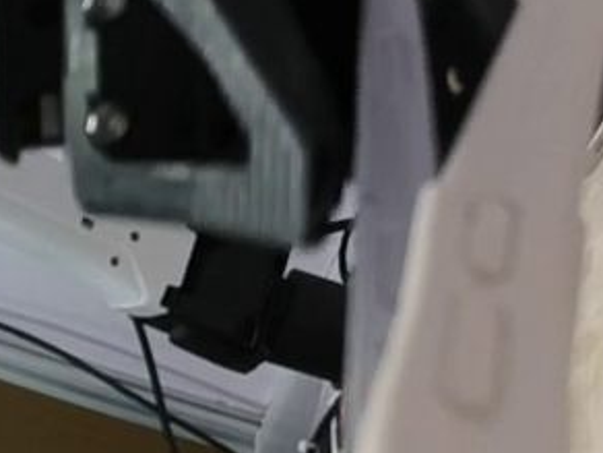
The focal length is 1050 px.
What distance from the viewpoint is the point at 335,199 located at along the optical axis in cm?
12.2

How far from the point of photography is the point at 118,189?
170mm

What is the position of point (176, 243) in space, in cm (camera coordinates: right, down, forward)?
(-7.2, 1.0, 61.4)

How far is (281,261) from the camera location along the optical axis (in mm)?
660

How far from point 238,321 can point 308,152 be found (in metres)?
0.520

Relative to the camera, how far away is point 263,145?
12.8 centimetres

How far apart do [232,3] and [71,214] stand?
1.507ft

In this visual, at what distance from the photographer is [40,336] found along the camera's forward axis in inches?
36.79

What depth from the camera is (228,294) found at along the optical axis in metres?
0.630

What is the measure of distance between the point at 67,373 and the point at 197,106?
31.65 inches

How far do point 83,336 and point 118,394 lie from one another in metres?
0.060

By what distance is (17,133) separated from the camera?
7.66 inches

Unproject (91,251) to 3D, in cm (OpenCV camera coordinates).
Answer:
(-11.6, 1.4, 58.4)

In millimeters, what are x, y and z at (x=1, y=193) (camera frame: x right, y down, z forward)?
(-159, -16, 553)

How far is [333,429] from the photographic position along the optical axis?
0.722 m

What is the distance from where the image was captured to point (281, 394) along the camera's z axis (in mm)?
920

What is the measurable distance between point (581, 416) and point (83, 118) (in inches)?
10.43
